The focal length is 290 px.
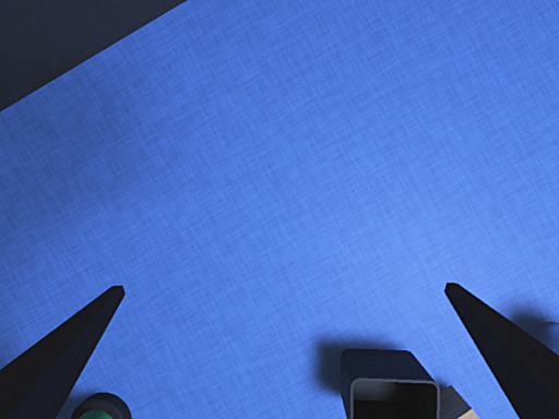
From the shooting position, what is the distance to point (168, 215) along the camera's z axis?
458mm

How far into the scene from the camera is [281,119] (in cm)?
44.8

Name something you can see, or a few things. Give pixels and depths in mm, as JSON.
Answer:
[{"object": "bin", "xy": [387, 394], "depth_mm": 444}]

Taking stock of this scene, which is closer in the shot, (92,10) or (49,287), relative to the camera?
(92,10)

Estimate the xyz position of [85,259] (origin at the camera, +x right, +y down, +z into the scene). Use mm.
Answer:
(-306, 78, 465)

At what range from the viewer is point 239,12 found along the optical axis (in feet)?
1.47

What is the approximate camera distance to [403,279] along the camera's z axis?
0.44 meters

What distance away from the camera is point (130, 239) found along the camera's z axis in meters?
0.46

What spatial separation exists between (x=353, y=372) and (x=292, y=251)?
18.1 cm

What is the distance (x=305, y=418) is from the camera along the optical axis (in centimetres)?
45.3

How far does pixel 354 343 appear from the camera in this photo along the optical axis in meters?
0.45

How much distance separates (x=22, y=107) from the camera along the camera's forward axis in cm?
46.6

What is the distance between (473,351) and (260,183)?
407 mm

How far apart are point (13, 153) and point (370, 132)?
0.56 m

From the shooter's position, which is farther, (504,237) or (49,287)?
(49,287)

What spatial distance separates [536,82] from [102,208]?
2.235 feet

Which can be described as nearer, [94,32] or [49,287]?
[94,32]

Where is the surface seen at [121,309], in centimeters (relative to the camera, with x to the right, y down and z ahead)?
(-24.8, 15.7, 46.3)
